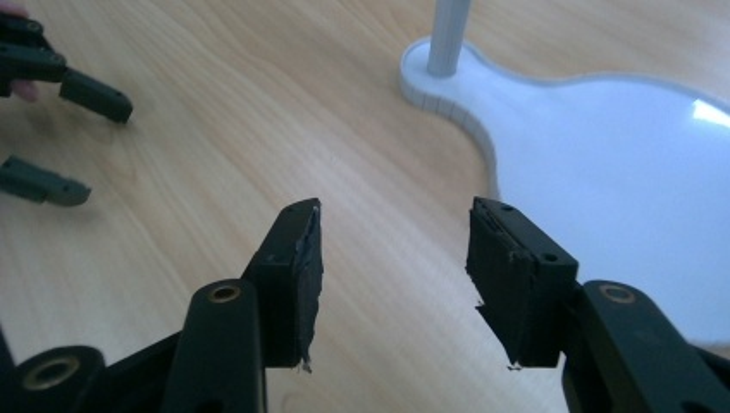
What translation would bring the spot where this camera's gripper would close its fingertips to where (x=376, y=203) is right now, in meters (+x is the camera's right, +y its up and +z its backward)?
(-0.002, 0.008, -0.116)

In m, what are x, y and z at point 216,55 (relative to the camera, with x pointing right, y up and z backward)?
(-0.117, 0.119, -0.295)

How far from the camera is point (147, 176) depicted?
247mm

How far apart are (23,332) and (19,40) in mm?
172

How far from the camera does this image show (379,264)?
0.692ft

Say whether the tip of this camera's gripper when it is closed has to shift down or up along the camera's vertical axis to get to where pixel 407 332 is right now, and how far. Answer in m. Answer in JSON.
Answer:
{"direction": "down", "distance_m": 0.059}

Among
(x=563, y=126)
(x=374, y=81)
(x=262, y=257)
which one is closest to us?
(x=262, y=257)

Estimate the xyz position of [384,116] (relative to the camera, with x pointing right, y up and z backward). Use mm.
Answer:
(14, 62, -258)

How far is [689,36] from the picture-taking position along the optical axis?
0.910ft

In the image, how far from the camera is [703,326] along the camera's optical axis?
175mm

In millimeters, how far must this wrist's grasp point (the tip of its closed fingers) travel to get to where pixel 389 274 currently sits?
101

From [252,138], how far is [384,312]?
5.77 inches

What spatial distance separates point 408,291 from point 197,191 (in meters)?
0.147

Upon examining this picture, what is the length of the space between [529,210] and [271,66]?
212mm

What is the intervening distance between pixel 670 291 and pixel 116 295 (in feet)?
0.963

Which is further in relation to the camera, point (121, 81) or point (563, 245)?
point (121, 81)

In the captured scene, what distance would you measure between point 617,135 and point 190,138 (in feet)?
0.914

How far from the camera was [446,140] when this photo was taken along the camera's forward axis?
24.7cm

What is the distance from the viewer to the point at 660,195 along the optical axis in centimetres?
20.9

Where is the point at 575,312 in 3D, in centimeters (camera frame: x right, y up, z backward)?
(4.0, -2.0, -7.0)

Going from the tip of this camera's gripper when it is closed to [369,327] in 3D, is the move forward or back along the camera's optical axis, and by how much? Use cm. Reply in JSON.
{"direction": "forward", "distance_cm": 8.3}

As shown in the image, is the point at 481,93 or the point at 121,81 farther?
the point at 121,81

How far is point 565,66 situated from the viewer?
0.890ft

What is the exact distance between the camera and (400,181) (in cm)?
23.4

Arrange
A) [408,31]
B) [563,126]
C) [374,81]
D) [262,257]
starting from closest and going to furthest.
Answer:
[262,257]
[563,126]
[374,81]
[408,31]

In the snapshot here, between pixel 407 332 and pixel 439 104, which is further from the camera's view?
pixel 439 104

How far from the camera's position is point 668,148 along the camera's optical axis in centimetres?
22.3
